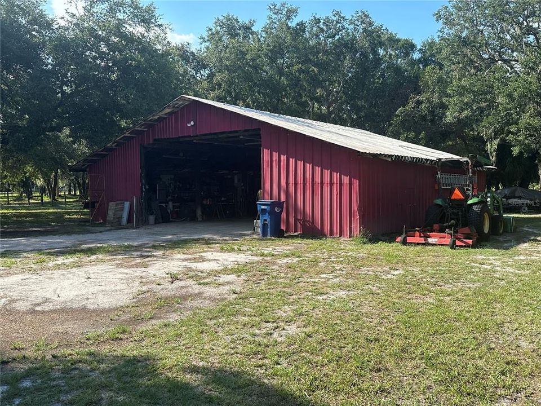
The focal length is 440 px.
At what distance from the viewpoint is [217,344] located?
4.07 metres

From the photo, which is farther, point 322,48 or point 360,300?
point 322,48

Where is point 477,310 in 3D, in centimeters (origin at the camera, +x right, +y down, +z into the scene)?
(230, 120, 493)

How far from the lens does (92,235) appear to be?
13930mm

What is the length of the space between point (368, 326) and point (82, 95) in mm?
19827

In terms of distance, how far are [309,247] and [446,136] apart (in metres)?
22.6

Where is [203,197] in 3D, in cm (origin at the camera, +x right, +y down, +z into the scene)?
(-317, -25, 2111)

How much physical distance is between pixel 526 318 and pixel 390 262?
11.7ft

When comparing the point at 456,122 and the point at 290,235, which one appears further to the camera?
the point at 456,122

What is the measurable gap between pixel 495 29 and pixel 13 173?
32.0m

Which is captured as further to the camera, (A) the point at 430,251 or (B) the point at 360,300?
(A) the point at 430,251

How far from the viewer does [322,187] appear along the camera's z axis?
1221cm

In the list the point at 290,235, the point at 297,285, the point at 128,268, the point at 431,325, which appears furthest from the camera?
the point at 290,235

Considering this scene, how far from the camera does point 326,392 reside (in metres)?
3.19

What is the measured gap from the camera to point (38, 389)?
129 inches

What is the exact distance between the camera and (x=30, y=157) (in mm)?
21891

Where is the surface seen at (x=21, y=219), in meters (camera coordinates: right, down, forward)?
(-11.70, 0.76, 20.88)

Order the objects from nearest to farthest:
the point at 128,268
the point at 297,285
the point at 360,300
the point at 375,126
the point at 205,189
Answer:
1. the point at 360,300
2. the point at 297,285
3. the point at 128,268
4. the point at 205,189
5. the point at 375,126

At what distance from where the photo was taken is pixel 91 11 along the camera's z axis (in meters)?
22.2

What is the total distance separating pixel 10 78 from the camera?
19.9 metres

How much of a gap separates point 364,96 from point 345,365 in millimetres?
30658

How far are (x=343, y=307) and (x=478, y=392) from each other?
2.12 metres

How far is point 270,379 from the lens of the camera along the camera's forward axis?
3.38 meters
